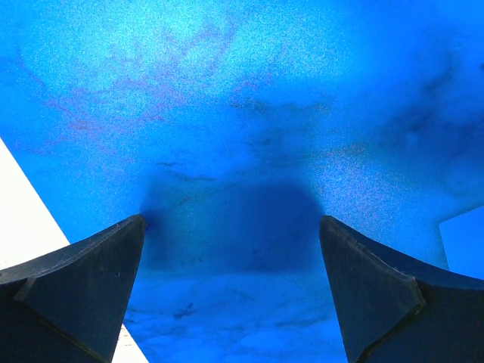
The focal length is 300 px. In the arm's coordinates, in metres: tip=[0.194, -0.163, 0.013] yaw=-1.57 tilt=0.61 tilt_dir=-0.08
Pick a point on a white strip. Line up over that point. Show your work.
White strip: at (31, 234)
Spot straight below the gripper: (231, 219)
Gap right in the image ≈ -0.103 m
Gap up in the image ≈ -0.007 m
Image right, in the arm's axes = (cos(yaw), sin(yaw)) = (cos(-1.57), sin(-1.57)) = (0.001, -1.000)
Image up, in the arm's axes = (-sin(yaw), cos(yaw)) = (1.000, 0.001)
Move = gap right × image right + gap up × image up = -0.103 × (0.001, -1.000) + (-0.007) × (1.000, 0.001) = (-0.007, 0.103) m
Goal = tip + move = (0.194, -0.163) + (-0.007, 0.103) = (0.187, -0.060) m
Distance to move = √((-0.007)² + 0.103²) = 0.103 m
Lined up to begin with (within 0.02 m)? 0.103 ≥ 0.02, so no
